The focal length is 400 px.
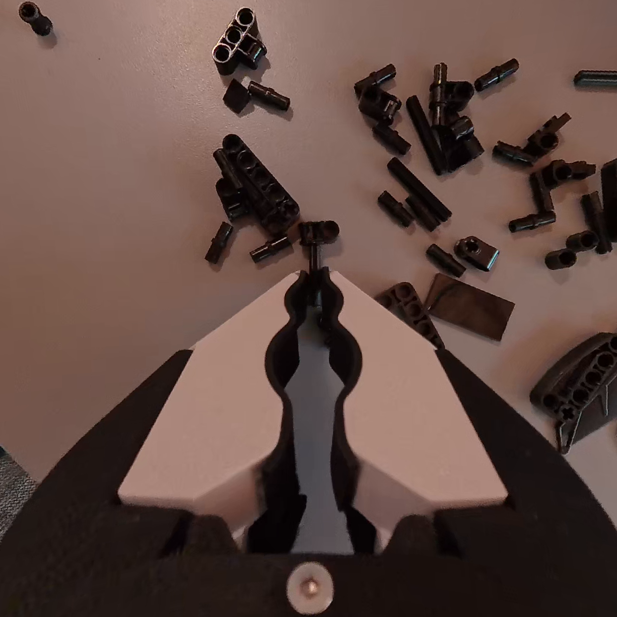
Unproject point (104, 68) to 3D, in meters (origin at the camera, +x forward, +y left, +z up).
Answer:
(0.157, 0.078, 0.093)

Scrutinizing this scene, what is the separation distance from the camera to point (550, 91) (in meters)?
0.155

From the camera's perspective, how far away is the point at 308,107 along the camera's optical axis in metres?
0.157

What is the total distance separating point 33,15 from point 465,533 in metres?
0.208

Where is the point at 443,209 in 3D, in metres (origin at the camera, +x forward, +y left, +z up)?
(0.151, -0.052, 0.037)

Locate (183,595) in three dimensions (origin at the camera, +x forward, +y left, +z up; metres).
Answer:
(0.049, 0.015, -0.035)

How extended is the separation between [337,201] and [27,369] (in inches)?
5.39

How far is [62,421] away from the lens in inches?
6.17

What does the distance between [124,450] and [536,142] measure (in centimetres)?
16.5

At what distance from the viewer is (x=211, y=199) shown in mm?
157

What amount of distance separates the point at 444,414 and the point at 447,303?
0.084 meters

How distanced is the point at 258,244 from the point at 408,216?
0.191 ft

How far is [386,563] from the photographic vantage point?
2.02 inches

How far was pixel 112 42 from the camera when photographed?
15.7 centimetres

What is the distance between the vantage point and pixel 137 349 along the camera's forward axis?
0.514ft

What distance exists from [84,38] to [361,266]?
139mm

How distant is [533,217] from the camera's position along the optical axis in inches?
5.89

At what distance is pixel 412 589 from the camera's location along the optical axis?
0.160 feet
